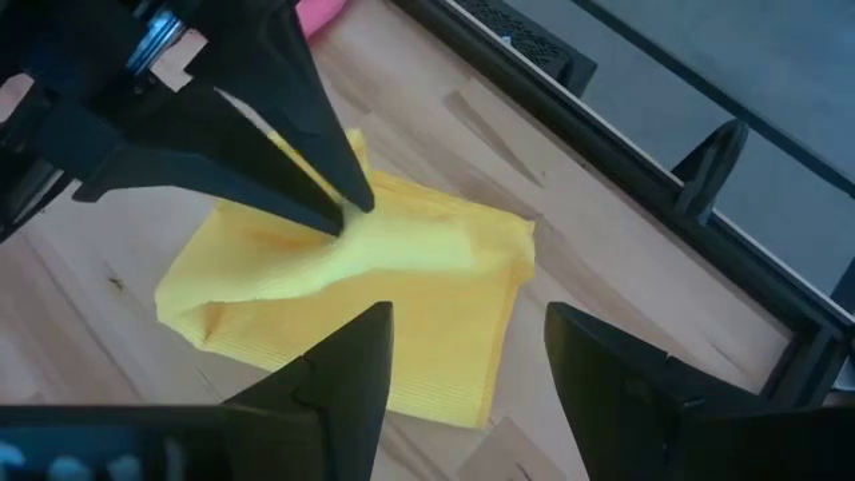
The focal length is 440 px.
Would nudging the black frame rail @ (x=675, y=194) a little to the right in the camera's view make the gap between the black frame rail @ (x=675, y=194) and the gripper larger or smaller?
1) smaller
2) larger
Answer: 2
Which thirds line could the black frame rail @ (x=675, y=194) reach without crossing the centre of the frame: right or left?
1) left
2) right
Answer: 2
